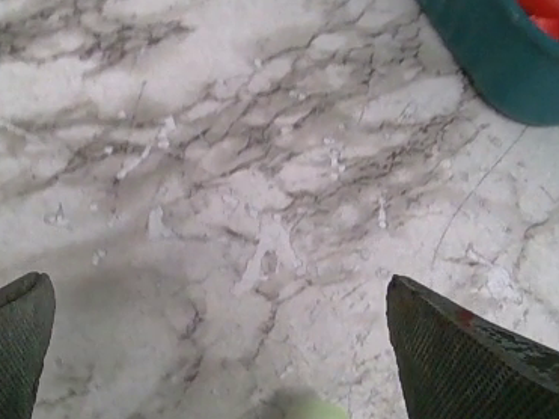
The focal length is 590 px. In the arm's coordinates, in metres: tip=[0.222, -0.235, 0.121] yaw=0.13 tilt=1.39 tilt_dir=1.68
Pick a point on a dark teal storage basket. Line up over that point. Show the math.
Dark teal storage basket: at (528, 74)
Where the gripper would land: (181, 390)
Error right in the picture ≈ 0.170 m
Error up in the picture ≈ 0.151 m
Picture right, in the arm's axes = (cos(yaw), sin(yaw)) = (cos(0.13), sin(0.13)) = (0.992, 0.130)
Picture up, in the arm's axes = (-sin(yaw), cos(yaw)) = (-0.130, 0.992)
Move = error right × picture right + error up × picture up = 0.170 × (0.992, 0.130) + 0.151 × (-0.130, 0.992) = (0.149, 0.172) m
New position = tip + move = (0.222, -0.235) + (0.149, 0.172) = (0.371, -0.063) m
Length of the move = √(0.149² + 0.172²) = 0.228 m
Lined up to begin with (within 0.02 m)? 0.228 ≥ 0.02, so no
